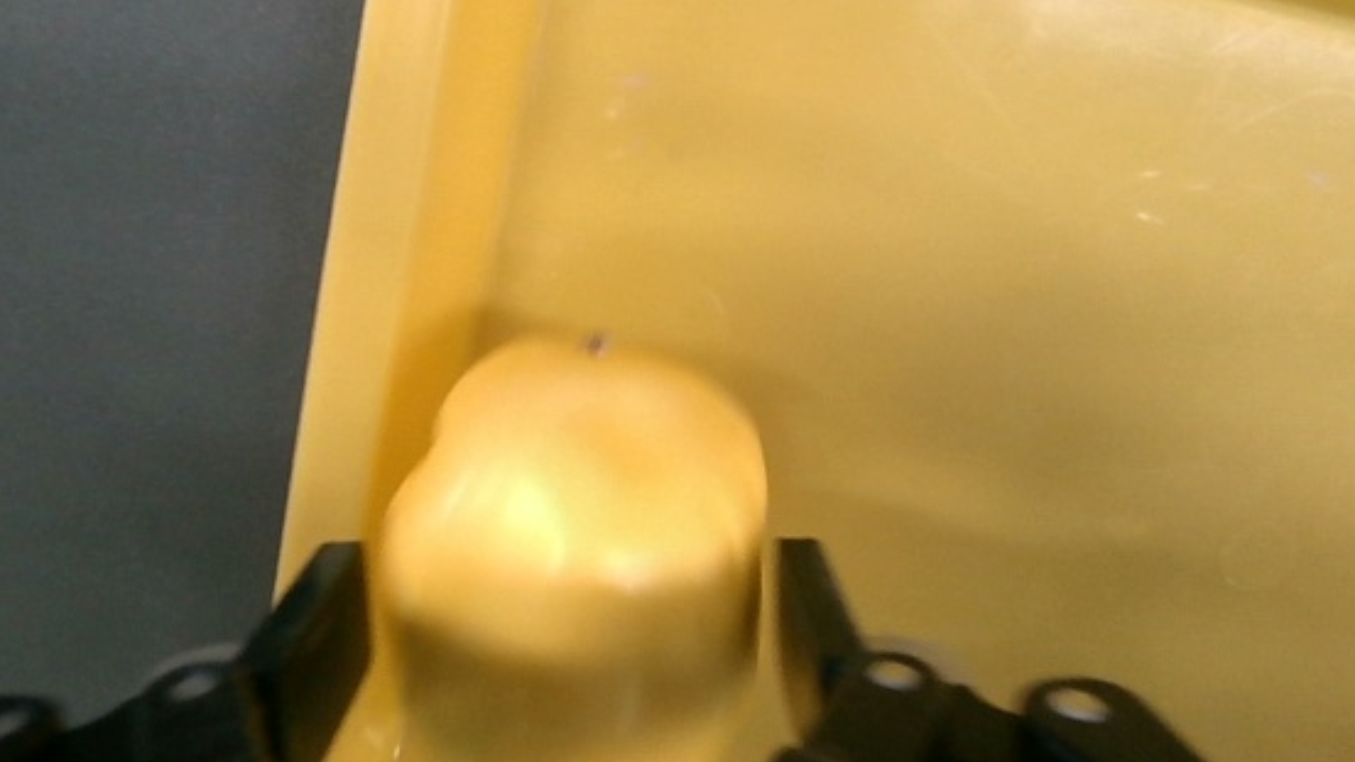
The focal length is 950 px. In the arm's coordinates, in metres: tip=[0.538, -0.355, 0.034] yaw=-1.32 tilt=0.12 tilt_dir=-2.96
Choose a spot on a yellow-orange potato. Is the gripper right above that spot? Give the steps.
Yellow-orange potato: at (579, 520)
Going straight down, the gripper lands at: (572, 621)
Error right in the picture ~ 0.003 m
Error up in the picture ~ 0.028 m
Picture right, in the arm's axes = (cos(yaw), sin(yaw)) = (cos(-1.32), sin(-1.32)) = (0.248, -0.969)
Picture up, in the arm's axes = (-sin(yaw), cos(yaw)) = (0.969, 0.248)
Move = error right * picture right + error up * picture up = 0.003 * (0.248, -0.969) + 0.028 * (0.969, 0.248) = (0.028, 0.004) m
New position = tip + move = (0.538, -0.355) + (0.028, 0.004) = (0.566, -0.351) m
Length of the move = sqrt(0.028**2 + 0.004**2) = 0.028 m
Lined up (within 0.02 m)? 0.028 >= 0.02, so no
